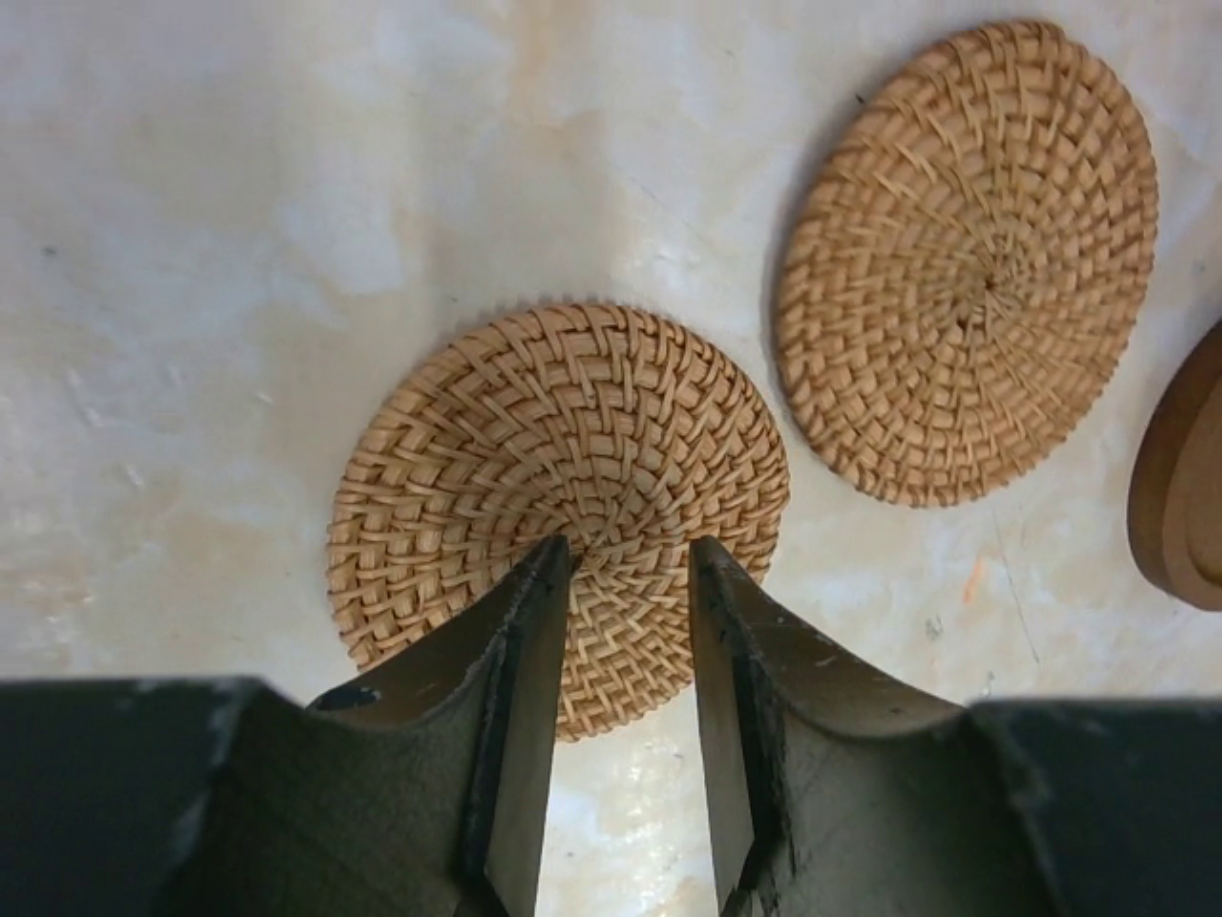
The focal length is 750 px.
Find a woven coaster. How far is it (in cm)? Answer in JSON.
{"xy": [969, 258], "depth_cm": 16.6}
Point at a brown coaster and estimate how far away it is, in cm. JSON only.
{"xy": [1177, 472], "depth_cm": 21.1}
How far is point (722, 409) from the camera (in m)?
0.16
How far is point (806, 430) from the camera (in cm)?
16.7
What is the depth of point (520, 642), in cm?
9.3
